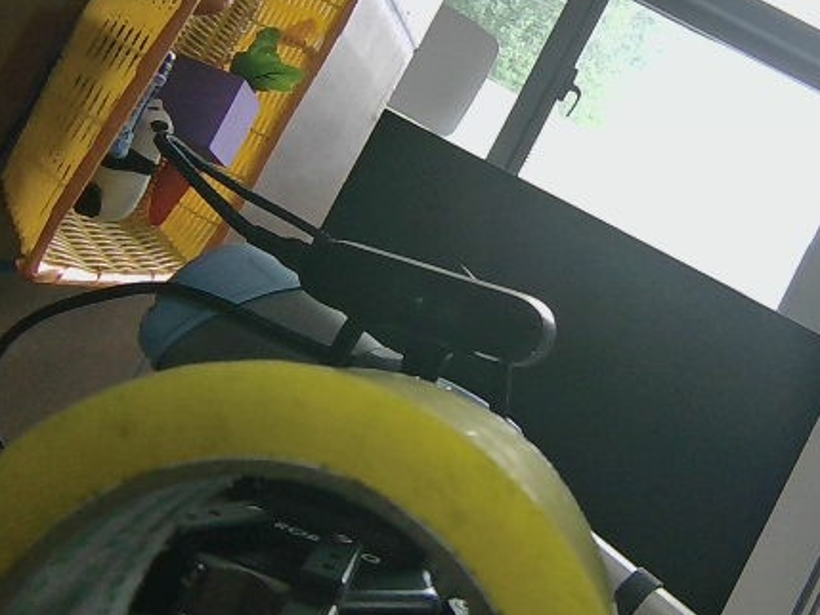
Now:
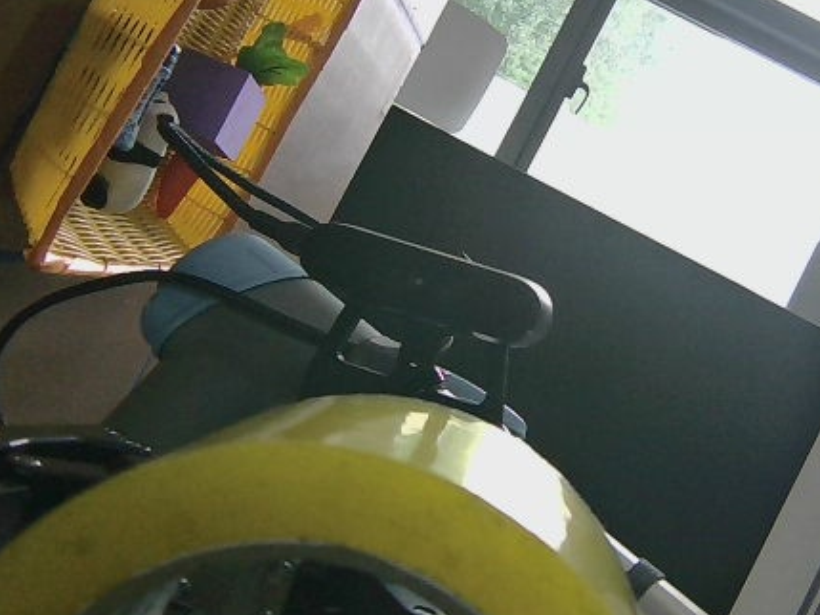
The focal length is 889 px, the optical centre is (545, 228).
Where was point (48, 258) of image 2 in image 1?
[41, 268]
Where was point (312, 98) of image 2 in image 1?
[306, 103]
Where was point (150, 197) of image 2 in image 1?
[143, 205]
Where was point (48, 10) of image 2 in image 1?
[42, 17]
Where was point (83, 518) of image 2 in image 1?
moved
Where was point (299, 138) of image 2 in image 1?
[292, 143]
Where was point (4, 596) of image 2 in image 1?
moved
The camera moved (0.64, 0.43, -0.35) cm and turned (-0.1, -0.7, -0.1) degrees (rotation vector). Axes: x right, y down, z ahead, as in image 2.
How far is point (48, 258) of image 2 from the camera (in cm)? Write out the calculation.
In image 1: (41, 268)
Lens distortion: small
Corrected for the turn = (41, 268) rotated by (0.1, 0.7, 0.1) degrees = (55, 265)
Parallax in x = 55 - 48 = 7 px, too small to triangulate
Depth by eye: about 55.2 cm
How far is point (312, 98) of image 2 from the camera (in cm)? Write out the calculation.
In image 1: (306, 103)
Lens distortion: small
Corrected for the turn = (306, 103) rotated by (0.1, 0.7, 0.1) degrees = (318, 101)
Parallax in x = 318 - 312 = 6 px, too small to triangulate
Depth by eye: about 105.2 cm
